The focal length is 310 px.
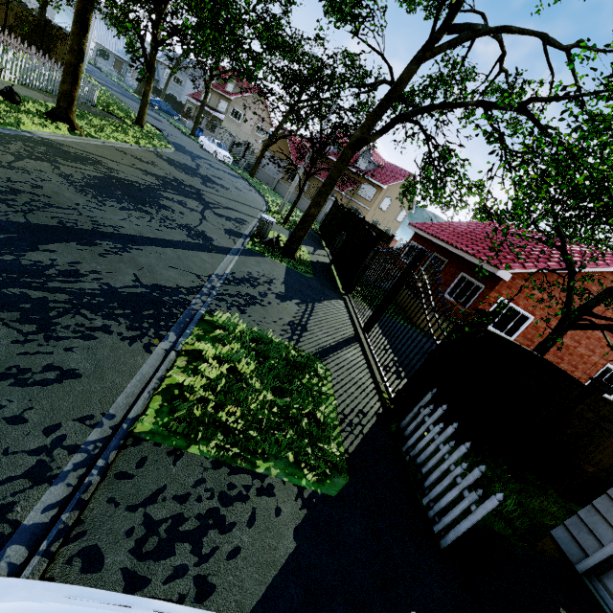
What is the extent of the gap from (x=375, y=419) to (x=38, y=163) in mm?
10051

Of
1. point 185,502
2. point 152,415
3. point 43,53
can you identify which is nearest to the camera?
point 185,502

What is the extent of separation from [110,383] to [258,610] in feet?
8.99

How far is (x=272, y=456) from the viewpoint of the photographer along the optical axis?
3863 millimetres

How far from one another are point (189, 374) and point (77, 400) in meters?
1.37

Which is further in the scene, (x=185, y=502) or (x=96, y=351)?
(x=96, y=351)

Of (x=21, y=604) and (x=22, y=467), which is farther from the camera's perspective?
(x=22, y=467)

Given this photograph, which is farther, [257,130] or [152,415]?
[257,130]

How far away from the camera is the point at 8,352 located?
10.8 feet

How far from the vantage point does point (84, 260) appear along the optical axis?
5363 mm

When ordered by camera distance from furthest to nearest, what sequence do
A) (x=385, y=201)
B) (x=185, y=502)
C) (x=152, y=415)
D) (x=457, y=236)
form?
(x=385, y=201)
(x=457, y=236)
(x=152, y=415)
(x=185, y=502)

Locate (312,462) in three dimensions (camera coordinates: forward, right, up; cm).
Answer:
(406, 8, -206)

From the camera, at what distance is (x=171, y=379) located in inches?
164

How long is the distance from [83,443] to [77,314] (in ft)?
6.69

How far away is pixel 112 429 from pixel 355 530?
2932mm

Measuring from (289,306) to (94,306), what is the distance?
4.51m

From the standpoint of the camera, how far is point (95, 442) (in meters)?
3.03

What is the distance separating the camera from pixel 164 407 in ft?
12.3

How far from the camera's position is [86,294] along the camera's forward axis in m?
4.67

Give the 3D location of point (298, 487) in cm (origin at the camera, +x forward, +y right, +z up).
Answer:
(366, -10, -216)

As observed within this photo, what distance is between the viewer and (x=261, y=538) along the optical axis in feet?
9.75

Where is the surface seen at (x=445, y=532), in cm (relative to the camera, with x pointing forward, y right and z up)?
(404, 183, -297)

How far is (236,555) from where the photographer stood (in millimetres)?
2758
